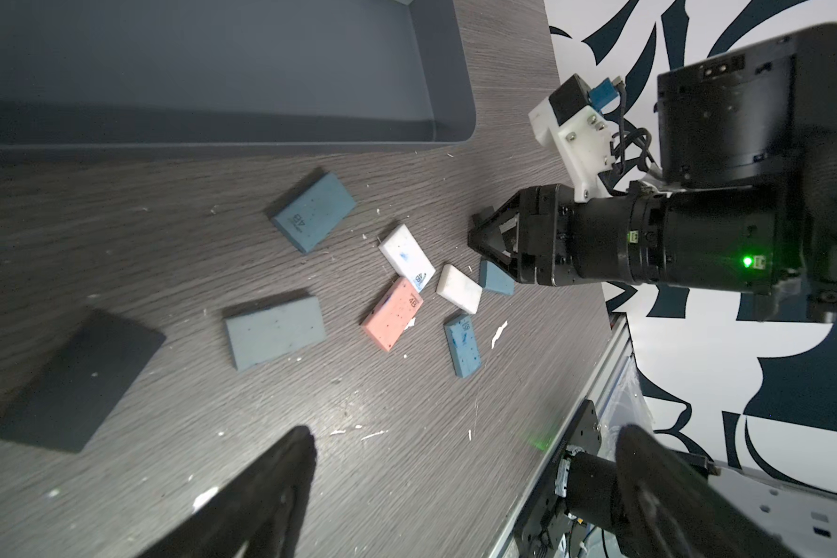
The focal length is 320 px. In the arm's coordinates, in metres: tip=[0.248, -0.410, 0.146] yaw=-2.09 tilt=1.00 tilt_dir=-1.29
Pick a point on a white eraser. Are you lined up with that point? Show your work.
White eraser: at (399, 247)
Spot straight below the gripper: (295, 390)
Gap right in the image ≈ 0.061 m
Gap up in the image ≈ 0.088 m
Image right, in the arm's axes = (cos(yaw), sin(yaw)) = (cos(-2.09), sin(-2.09)) = (-0.496, -0.868)
Image up, in the arm's axes = (-sin(yaw), cos(yaw)) = (0.868, -0.496)
Move = gap right * image right + gap up * image up = 0.061 * (-0.496, -0.868) + 0.088 * (0.868, -0.496) = (0.046, -0.097) m
Target = tip + move = (0.248, -0.410) + (0.046, -0.097) = (0.294, -0.507) m
Distance to move = sqrt(0.046^2 + (-0.097)^2) = 0.107 m
Lined up (within 0.02 m)? 0.107 >= 0.02, so no
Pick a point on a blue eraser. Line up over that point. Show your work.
Blue eraser: at (311, 215)
Spot straight below the gripper: (295, 390)
Gap right in the image ≈ -0.004 m
Gap up in the image ≈ 0.094 m
Image right, in the arm's axes = (cos(yaw), sin(yaw)) = (cos(-2.09), sin(-2.09)) = (-0.496, -0.868)
Image up, in the arm's axes = (-sin(yaw), cos(yaw)) = (0.868, -0.496)
Move = gap right * image right + gap up * image up = -0.004 * (-0.496, -0.868) + 0.094 * (0.868, -0.496) = (0.084, -0.043) m
Target = tip + move = (0.248, -0.410) + (0.084, -0.043) = (0.332, -0.453) m
Distance to move = sqrt(0.084^2 + (-0.043)^2) = 0.094 m
Lined up already (within 0.02 m)? 0.094 >= 0.02, so no
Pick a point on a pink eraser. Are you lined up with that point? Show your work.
Pink eraser: at (383, 325)
Spot straight below the gripper: (295, 390)
Gap right in the image ≈ 0.050 m
Gap up in the image ≈ 0.035 m
Image right, in the arm's axes = (cos(yaw), sin(yaw)) = (cos(-2.09), sin(-2.09)) = (-0.496, -0.868)
Image up, in the arm's axes = (-sin(yaw), cos(yaw)) = (0.868, -0.496)
Move = gap right * image right + gap up * image up = 0.050 * (-0.496, -0.868) + 0.035 * (0.868, -0.496) = (0.006, -0.061) m
Target = tip + move = (0.248, -0.410) + (0.006, -0.061) = (0.254, -0.471) m
Distance to move = sqrt(0.006^2 + (-0.061)^2) = 0.061 m
Lined up (within 0.02 m)? 0.061 >= 0.02, so no
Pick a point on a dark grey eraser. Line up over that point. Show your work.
Dark grey eraser: at (268, 333)
Spot straight below the gripper: (295, 390)
Gap right in the image ≈ -0.021 m
Gap up in the image ≈ 0.031 m
Image right, in the arm's axes = (cos(yaw), sin(yaw)) = (cos(-2.09), sin(-2.09)) = (-0.496, -0.868)
Image up, in the arm's axes = (-sin(yaw), cos(yaw)) = (0.868, -0.496)
Move = gap right * image right + gap up * image up = -0.021 * (-0.496, -0.868) + 0.031 * (0.868, -0.496) = (0.037, 0.003) m
Target = tip + move = (0.248, -0.410) + (0.037, 0.003) = (0.285, -0.407) m
Distance to move = sqrt(0.037^2 + 0.003^2) = 0.037 m
Lined up already (within 0.02 m)? 0.037 >= 0.02, so no
